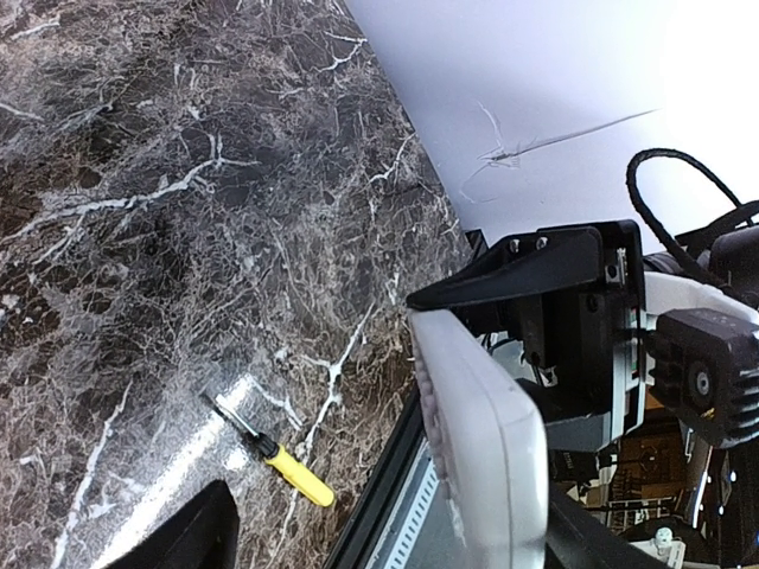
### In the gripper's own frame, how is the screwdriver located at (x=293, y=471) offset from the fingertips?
0.064 meters to the left, 0.169 meters down, 0.150 meters forward

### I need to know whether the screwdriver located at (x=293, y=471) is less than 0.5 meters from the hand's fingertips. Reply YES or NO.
YES

